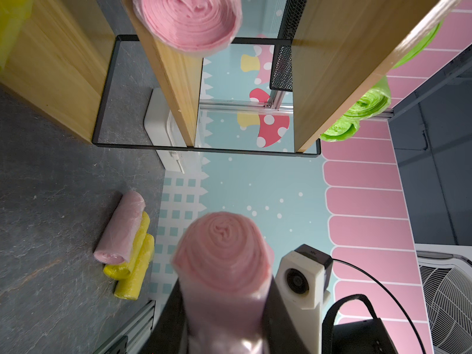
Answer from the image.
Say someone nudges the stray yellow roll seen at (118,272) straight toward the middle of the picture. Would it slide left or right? right
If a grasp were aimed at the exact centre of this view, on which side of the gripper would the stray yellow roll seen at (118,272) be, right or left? left
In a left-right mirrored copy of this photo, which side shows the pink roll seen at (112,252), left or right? right
